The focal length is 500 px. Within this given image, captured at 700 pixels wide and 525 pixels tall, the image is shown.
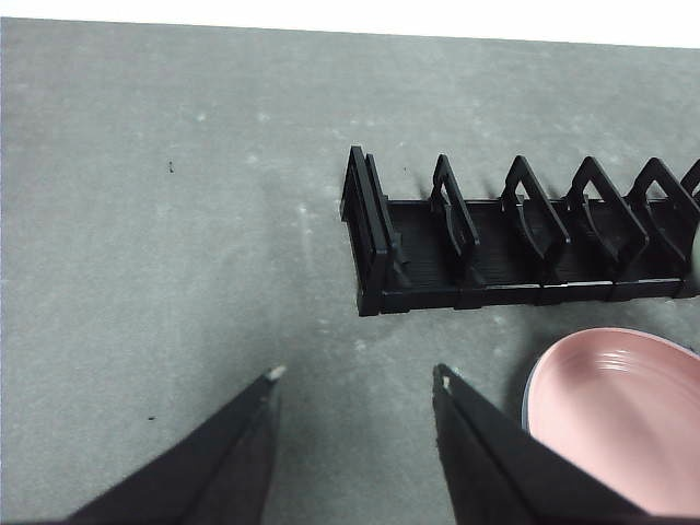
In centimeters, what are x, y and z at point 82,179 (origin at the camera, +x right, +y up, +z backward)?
(-24.9, 7.5, -45.1)

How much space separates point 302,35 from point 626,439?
23.75 inches

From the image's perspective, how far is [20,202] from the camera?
0.424m

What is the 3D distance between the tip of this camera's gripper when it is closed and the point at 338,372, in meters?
0.250

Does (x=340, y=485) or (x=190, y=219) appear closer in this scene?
(x=340, y=485)

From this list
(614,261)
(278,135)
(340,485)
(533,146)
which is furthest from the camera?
(533,146)

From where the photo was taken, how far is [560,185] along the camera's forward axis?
549mm

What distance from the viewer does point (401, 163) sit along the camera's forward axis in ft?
1.752

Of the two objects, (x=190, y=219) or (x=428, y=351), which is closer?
(x=428, y=351)

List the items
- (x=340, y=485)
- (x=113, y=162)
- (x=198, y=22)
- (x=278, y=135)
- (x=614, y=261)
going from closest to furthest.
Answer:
(x=340, y=485), (x=614, y=261), (x=113, y=162), (x=278, y=135), (x=198, y=22)

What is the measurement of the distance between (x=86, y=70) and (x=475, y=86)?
468mm

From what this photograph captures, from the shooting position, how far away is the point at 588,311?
0.441 m

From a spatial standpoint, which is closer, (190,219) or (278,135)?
(190,219)

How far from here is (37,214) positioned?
1.372 ft

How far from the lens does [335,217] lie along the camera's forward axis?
46.8 centimetres

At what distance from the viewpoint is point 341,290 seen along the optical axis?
0.415 meters

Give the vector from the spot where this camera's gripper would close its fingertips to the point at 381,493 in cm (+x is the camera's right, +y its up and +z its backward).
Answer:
(1.4, -11.7, -19.5)

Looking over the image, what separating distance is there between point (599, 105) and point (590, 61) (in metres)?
0.122

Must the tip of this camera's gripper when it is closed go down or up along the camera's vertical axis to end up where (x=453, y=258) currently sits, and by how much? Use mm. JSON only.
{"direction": "up", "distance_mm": 34}

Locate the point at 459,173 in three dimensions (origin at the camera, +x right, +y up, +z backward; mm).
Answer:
(110, 97, -537)

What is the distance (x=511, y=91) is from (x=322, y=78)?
25.2 cm

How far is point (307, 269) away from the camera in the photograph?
1.389 feet

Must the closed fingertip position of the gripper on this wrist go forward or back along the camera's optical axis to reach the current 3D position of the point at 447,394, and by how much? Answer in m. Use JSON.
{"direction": "back", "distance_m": 0.019}

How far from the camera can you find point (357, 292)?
41.5 cm

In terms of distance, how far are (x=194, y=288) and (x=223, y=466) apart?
331mm

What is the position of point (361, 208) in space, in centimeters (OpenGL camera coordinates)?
(0.2, 4.3, -39.1)

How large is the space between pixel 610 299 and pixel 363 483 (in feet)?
0.915
